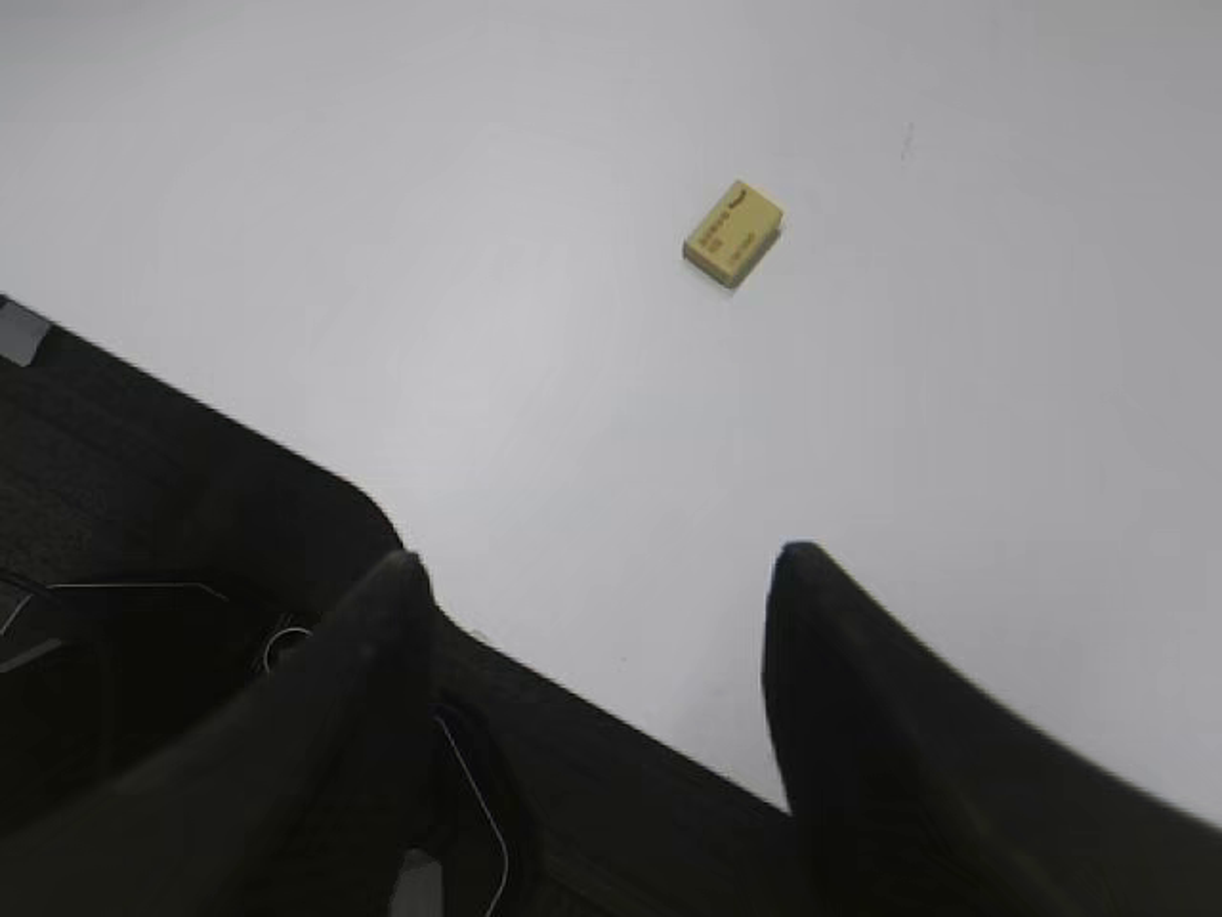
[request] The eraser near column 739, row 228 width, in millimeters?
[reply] Around 24mm across.
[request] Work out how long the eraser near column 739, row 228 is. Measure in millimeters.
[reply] I make the eraser near column 739, row 228 about 34mm.
